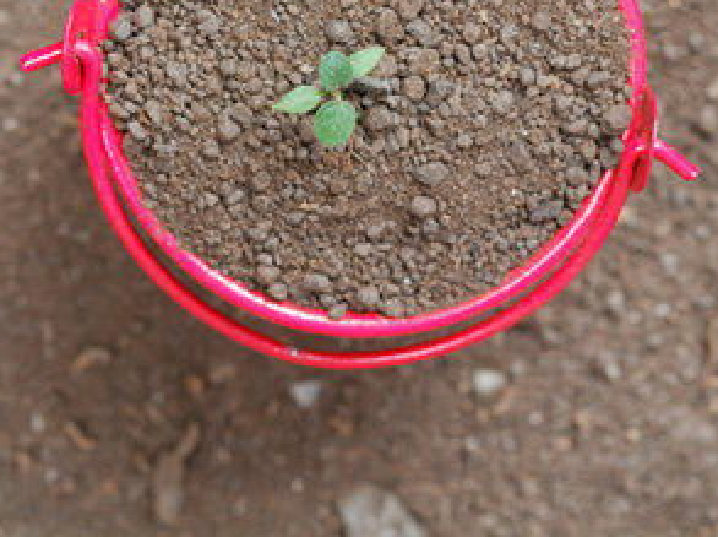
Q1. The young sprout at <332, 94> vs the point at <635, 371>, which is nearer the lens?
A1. The young sprout at <332, 94> is closer to the camera.

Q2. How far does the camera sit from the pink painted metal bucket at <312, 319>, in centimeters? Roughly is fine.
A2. The pink painted metal bucket at <312, 319> sits about 35 centimeters away.

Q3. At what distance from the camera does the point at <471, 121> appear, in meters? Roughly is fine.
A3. That's 0.35 meters.

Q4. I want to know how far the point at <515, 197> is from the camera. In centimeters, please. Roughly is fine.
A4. Somewhere near 35 centimeters.

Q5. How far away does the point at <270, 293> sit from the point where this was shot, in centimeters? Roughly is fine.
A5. That's 35 centimeters.

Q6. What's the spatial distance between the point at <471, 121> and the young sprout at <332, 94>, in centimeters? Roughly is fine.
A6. They're about 3 centimeters apart.

